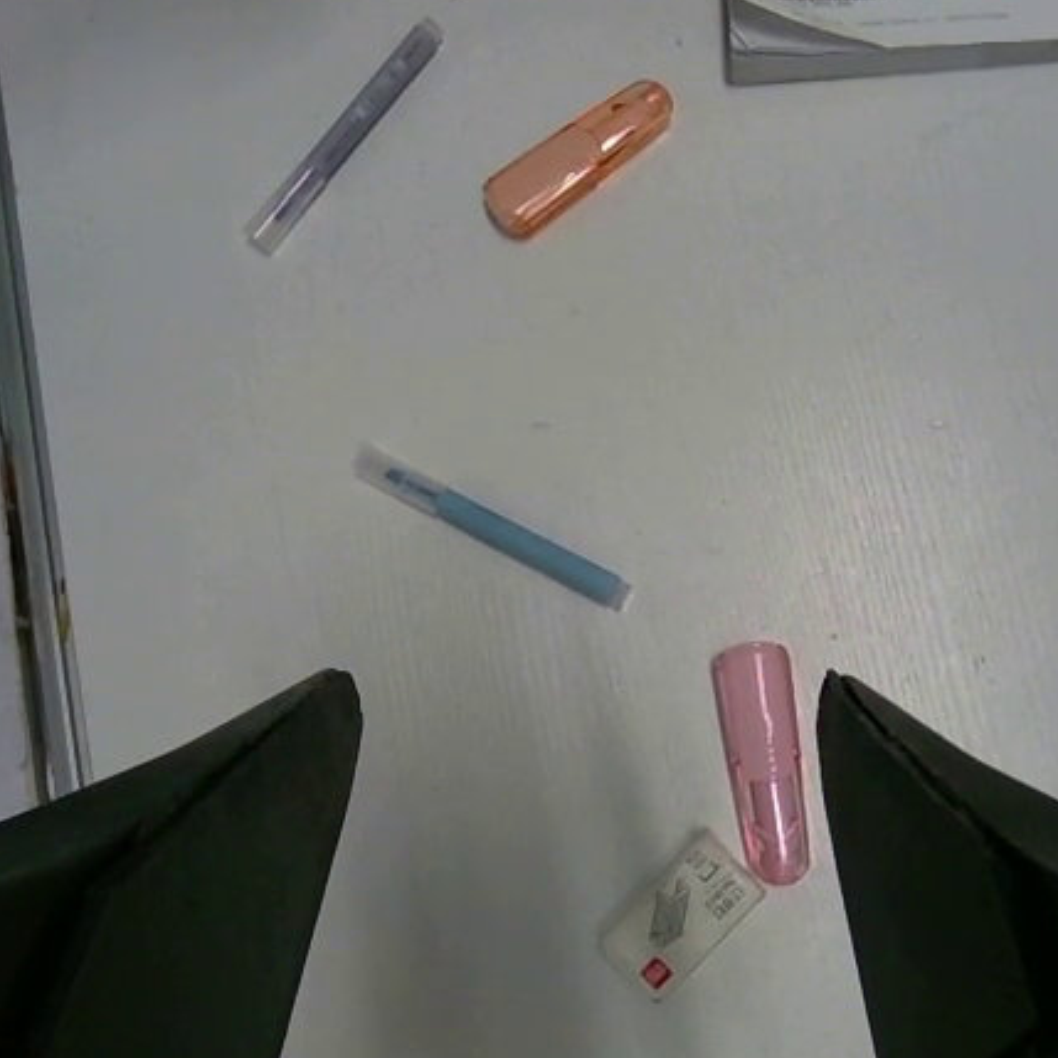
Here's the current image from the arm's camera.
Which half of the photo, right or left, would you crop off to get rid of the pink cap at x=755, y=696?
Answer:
right
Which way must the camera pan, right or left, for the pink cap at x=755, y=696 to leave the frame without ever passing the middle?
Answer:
left
